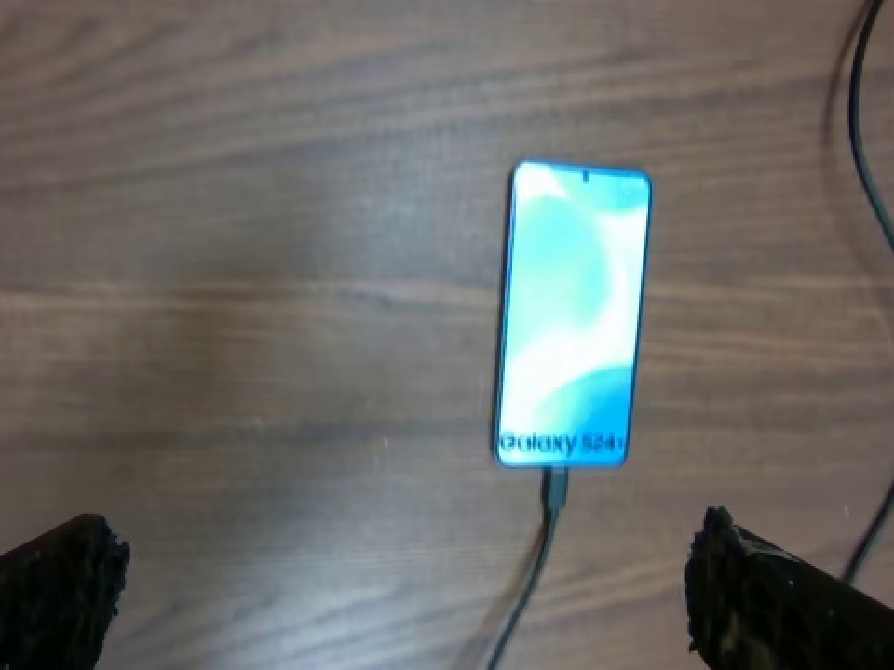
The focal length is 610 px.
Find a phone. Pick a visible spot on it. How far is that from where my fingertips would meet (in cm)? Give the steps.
Where the fingertips would meet: pixel (407, 550), depth ≈ 9.5 cm
Phone: pixel (580, 203), depth ≈ 31.0 cm
Ahead = object depth - fingertip depth = 31.0 - 9.5 = 21.5 cm
Right of the fingertips ≈ 8.6 cm
Down from the fingertips ≈ -10.2 cm
Straight-line distance = sqrt(ahead^2 + right^2 + down^2) = sqrt(21.5^2 + 8.6^2 + (-10.2)^2) = 25.3 cm
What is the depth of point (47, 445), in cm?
29.1
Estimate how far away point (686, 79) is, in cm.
32.0
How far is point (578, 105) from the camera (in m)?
0.312
